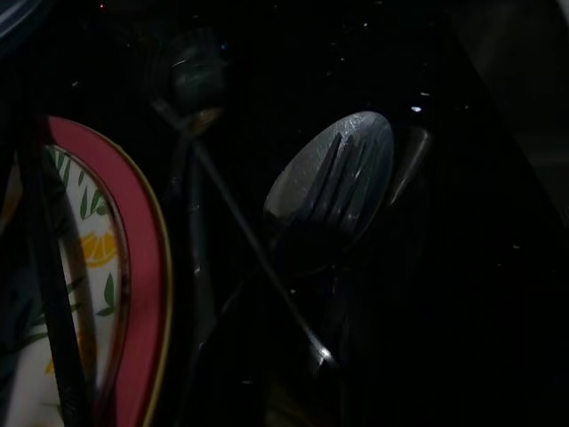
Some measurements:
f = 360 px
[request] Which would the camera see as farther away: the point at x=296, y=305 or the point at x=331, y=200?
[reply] point at x=331, y=200
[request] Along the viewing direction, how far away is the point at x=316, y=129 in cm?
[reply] 18.0
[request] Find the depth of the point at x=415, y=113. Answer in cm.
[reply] 18.4
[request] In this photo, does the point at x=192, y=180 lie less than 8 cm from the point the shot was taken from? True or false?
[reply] false
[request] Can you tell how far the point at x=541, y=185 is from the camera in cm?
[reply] 16.1
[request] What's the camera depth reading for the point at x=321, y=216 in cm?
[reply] 13.9
